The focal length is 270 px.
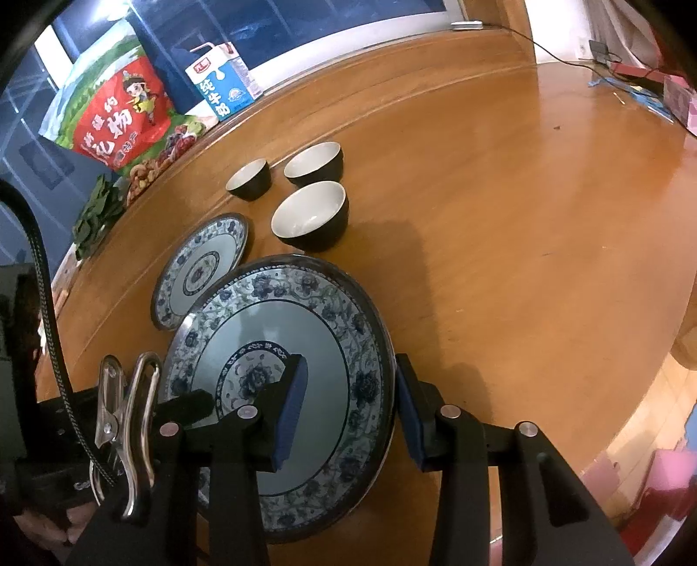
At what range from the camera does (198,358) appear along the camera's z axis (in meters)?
0.174

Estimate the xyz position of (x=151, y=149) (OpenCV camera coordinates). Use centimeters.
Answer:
(-24.9, -17.9, 23.3)

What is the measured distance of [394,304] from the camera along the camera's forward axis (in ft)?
0.506

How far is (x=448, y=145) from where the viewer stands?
0.727ft

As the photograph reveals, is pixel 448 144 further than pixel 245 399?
Yes

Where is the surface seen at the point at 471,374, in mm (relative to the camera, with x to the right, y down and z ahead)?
(60, 41, 117)

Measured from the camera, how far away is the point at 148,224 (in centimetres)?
29.2

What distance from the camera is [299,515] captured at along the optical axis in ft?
0.292

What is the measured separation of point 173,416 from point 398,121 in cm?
36.7

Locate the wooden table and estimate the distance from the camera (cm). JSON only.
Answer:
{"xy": [501, 218], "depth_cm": 15.7}

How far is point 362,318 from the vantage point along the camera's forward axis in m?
0.131

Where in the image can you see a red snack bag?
(113, 126)

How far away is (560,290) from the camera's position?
0.385 feet

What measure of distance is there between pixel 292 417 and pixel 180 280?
0.251 metres

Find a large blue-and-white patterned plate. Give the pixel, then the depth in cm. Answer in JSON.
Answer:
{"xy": [279, 322], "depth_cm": 16.3}

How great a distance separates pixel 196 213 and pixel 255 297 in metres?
0.234

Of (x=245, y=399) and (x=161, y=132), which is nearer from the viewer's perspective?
(x=245, y=399)

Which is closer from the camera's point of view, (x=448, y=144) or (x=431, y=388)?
(x=431, y=388)

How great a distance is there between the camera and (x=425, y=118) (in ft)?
0.883

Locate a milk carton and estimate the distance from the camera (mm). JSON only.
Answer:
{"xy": [222, 87], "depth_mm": 248}

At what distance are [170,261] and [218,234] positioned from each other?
0.077 metres
